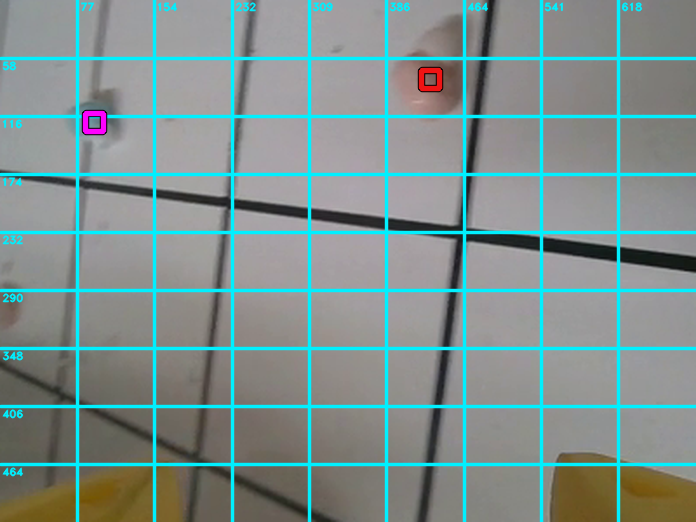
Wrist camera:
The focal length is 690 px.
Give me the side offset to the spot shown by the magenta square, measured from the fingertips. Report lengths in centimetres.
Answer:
left by 11.5
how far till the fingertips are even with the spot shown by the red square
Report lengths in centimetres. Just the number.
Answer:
13.1
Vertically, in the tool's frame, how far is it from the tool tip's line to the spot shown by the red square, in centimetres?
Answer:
up by 2.5
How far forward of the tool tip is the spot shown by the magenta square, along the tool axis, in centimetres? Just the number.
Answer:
22.6
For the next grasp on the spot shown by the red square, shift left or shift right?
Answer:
right
